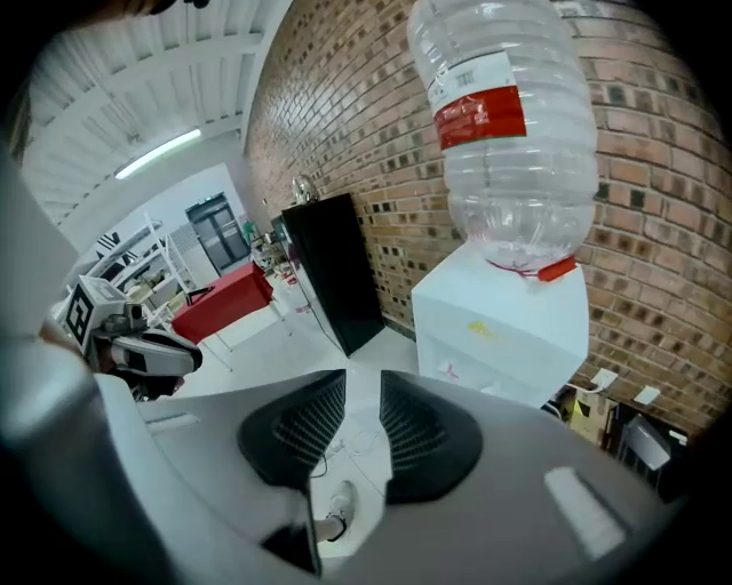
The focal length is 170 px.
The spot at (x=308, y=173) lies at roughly 1118 mm from the camera.
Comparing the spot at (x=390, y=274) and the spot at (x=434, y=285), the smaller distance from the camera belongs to the spot at (x=434, y=285).
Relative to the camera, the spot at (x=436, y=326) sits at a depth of 312 mm.
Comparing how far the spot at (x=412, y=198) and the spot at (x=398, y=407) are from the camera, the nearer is the spot at (x=398, y=407).
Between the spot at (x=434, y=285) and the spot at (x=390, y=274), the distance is 730 mm.
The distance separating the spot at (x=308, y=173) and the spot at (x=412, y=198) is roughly 911 mm.
